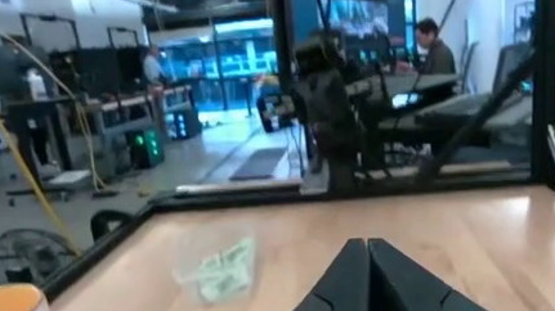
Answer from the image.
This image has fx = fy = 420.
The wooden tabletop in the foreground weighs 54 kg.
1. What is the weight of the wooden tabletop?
54 kg
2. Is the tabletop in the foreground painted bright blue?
No, the tabletop is a light wood colour.
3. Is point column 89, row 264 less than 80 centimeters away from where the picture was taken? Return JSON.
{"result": true}
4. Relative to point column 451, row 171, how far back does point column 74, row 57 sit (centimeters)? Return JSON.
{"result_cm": 350.6}
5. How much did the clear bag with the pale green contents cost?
The photo doesn't show what it cost, so I can't tell.
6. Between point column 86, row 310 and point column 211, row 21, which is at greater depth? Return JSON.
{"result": "point column 211, row 21"}
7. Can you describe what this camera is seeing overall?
A light wooden tabletop with a dark frame fills the foreground, with a clear bag holding something pale green on it and dark gripper fingers at the bottom edge. Behind it is a blurry workspace with desks, screens, equipment and a couple of people, and large windows at the back.
